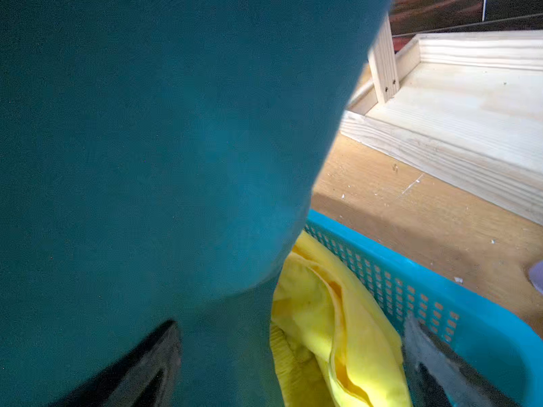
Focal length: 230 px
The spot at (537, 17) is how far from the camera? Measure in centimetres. Roughly 34 cm from the viewpoint.
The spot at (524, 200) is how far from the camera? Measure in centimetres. Roughly 23 cm from the viewpoint.
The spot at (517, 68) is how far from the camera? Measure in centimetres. Roughly 33 cm from the viewpoint.
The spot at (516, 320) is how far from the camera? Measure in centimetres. Roughly 13 cm from the viewpoint.
